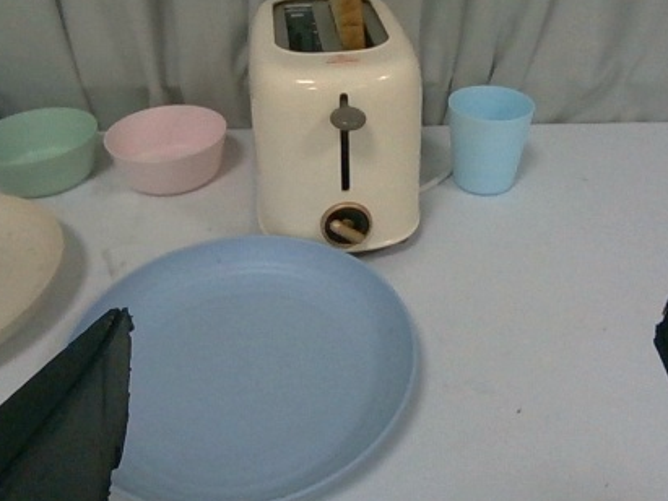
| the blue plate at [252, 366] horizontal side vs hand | left |
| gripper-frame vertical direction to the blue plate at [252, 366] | down |
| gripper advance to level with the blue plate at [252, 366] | 22.5 centimetres |
